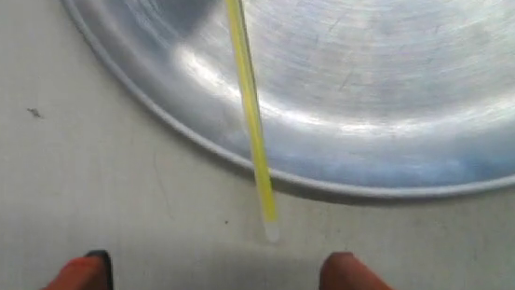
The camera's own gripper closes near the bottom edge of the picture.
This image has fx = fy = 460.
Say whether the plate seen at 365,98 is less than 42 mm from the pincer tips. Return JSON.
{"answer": false}
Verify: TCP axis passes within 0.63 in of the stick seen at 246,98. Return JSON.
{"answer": false}
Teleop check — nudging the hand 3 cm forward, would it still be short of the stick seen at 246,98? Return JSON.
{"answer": true}
